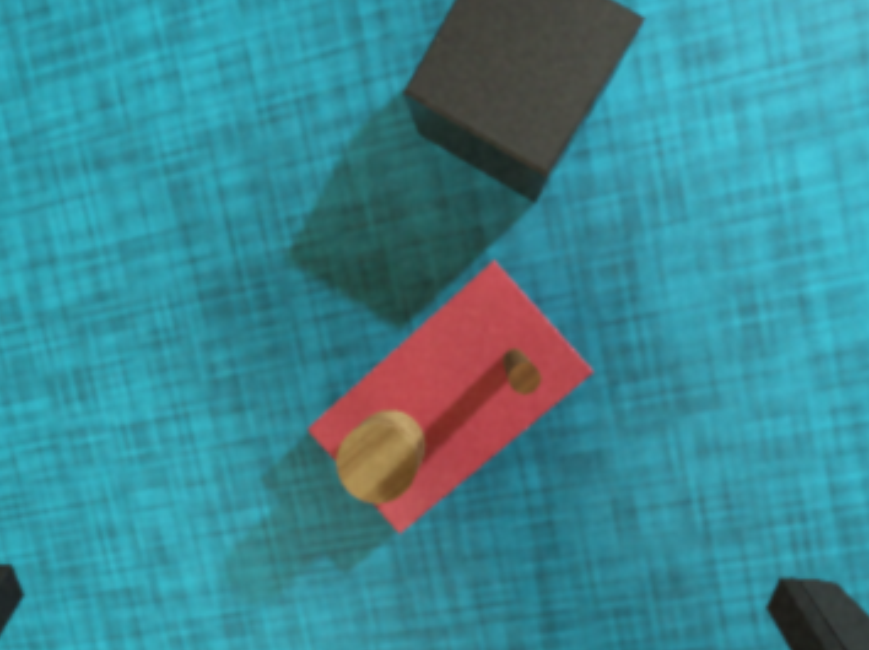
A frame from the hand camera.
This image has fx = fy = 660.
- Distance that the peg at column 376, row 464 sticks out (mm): 23
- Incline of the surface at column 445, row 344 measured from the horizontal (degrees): 0
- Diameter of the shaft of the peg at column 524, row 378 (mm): 6
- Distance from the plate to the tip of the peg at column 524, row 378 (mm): 50
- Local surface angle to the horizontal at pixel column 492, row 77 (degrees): 0
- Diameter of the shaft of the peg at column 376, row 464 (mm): 20
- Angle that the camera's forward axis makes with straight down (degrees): 5
